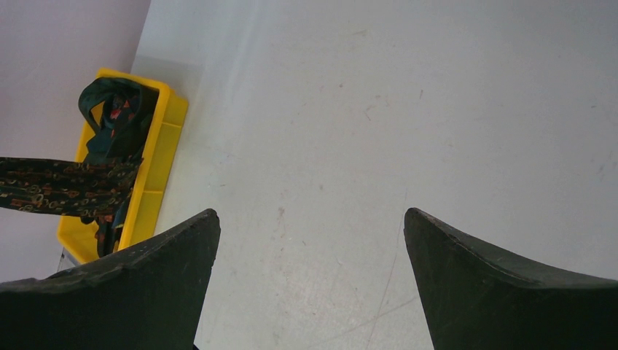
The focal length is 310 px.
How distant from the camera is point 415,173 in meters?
0.35

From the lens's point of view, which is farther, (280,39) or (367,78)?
(280,39)

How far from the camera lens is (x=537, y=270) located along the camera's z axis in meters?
0.07

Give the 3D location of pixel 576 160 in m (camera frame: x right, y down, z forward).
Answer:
(0.239, -0.014, 0.280)

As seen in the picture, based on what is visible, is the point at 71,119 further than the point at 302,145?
Yes

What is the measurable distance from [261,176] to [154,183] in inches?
8.80

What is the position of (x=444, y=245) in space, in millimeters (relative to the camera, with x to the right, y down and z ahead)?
(43, 23, 102)

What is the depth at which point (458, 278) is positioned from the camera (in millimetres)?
93

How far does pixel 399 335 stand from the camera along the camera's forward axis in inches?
13.59

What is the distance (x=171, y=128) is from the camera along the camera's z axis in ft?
1.79

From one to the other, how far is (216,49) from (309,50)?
0.638ft

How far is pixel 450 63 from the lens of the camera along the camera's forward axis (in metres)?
0.34

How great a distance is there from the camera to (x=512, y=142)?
1.005 ft

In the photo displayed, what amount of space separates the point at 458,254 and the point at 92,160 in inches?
26.61

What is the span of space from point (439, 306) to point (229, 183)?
0.43 metres

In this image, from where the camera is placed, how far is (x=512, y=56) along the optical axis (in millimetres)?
313

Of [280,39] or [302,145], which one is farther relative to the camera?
[280,39]
